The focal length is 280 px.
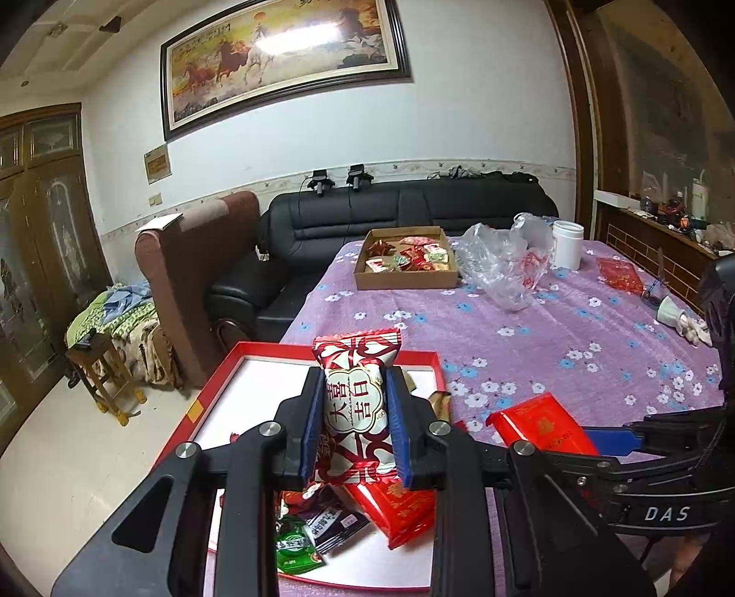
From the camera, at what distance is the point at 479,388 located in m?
0.30

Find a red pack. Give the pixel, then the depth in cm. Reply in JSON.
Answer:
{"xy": [395, 510], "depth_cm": 15.1}

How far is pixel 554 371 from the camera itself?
0.958 ft

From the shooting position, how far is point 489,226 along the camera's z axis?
1.46 meters

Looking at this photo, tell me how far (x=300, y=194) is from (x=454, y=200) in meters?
0.94

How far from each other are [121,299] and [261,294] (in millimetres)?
1174

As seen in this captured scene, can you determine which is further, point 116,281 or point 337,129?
point 116,281

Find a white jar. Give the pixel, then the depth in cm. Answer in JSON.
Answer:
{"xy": [568, 244], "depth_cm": 50.6}

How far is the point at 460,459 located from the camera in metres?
0.06

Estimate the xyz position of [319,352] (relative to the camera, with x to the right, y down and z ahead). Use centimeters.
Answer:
(-1.6, 2.3, 12.6)

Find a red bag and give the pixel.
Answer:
(618, 273)

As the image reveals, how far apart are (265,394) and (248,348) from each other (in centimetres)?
8.0

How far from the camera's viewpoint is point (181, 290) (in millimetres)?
1142

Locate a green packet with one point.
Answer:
[294,549]

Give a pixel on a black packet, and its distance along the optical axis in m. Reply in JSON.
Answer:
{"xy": [329, 524], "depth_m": 0.156}

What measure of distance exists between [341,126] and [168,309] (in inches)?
58.40

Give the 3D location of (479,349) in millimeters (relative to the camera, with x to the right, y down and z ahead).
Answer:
(172, 67, 359)

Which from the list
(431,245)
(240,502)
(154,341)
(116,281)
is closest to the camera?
(240,502)

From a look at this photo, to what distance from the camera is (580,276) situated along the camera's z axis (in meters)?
0.48

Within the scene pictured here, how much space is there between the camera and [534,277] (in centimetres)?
44.8

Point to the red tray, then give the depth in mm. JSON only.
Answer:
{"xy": [264, 389], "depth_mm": 319}

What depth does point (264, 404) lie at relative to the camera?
29.7cm

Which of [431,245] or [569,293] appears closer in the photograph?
[569,293]
